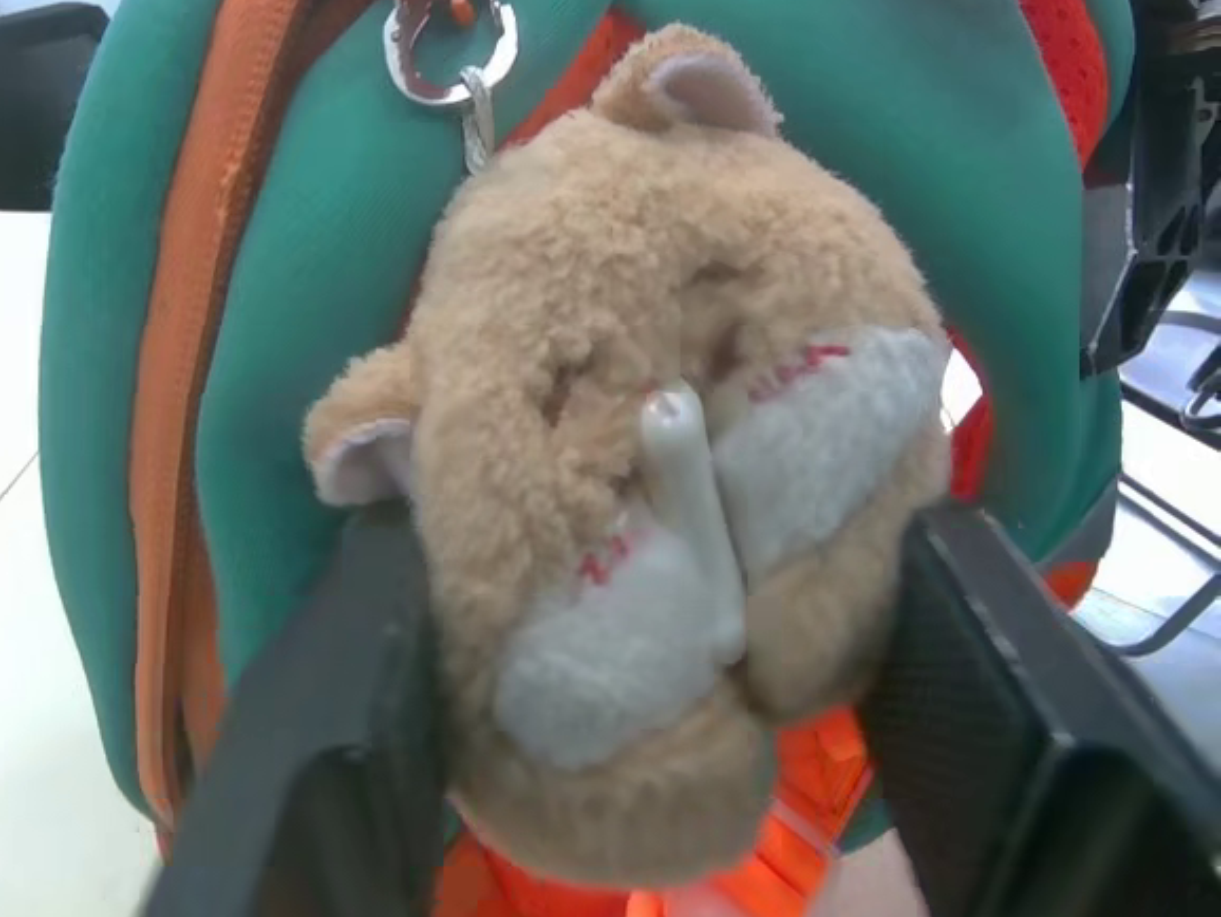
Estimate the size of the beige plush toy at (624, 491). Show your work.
Actual size ≈ 6.7 cm
Endpoints: (453, 741), (840, 179)
Size in the image = √((840 - 453)² + (741 - 179)²) = 682 px
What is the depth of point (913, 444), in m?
0.077
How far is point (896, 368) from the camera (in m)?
0.076
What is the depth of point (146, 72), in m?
0.091
